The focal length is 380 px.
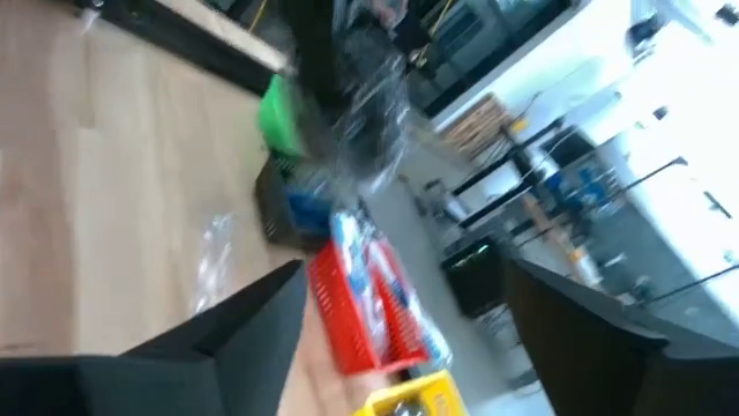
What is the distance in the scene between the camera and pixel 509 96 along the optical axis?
195.00 inches

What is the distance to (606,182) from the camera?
3.712 m

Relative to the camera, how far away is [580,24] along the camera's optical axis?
14.455 feet

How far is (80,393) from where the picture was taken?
0.114 ft

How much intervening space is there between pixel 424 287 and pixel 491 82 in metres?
3.333

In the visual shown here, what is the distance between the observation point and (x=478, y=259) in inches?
114.12

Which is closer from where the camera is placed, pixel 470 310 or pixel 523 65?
pixel 470 310

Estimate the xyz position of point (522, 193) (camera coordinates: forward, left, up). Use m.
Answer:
(3.329, -1.299, 0.124)

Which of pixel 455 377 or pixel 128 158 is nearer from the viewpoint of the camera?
pixel 128 158

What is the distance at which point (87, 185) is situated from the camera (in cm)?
29.1

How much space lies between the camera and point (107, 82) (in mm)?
367

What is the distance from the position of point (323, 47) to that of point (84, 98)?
26.8 cm

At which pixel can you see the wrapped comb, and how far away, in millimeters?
[364,110], 222 millimeters

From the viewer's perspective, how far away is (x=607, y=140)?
4.209 meters

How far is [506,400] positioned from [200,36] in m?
2.877

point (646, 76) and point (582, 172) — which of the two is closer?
point (582, 172)

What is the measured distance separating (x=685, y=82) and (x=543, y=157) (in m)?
2.088

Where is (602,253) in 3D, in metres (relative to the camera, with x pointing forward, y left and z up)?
(3.670, -2.228, -0.457)
